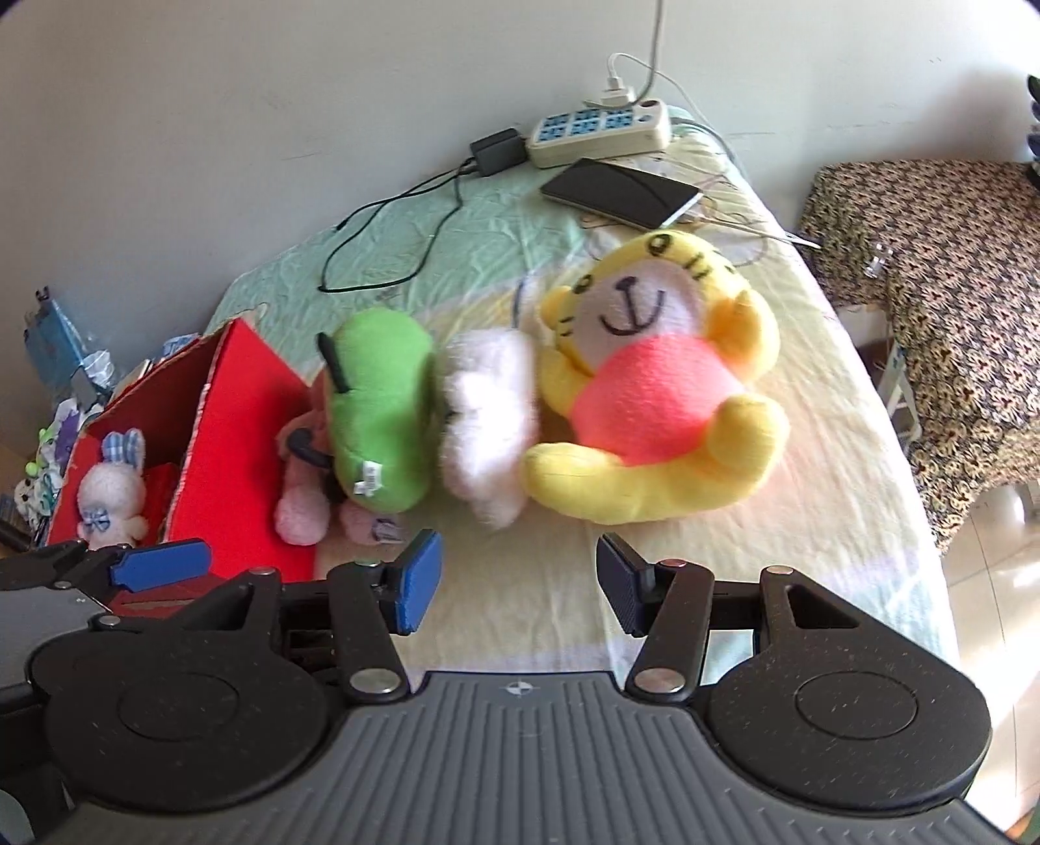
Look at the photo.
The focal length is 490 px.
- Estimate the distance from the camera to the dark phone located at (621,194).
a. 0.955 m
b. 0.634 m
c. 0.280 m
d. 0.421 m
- d.
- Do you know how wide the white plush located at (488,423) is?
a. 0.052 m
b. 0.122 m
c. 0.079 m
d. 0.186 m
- a.
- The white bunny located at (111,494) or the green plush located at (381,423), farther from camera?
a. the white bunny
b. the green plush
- a.
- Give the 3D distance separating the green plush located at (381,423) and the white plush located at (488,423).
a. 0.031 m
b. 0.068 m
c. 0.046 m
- b.
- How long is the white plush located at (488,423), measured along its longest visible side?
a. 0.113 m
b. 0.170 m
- a.
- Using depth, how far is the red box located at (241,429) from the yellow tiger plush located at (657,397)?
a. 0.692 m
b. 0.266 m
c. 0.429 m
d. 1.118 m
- b.
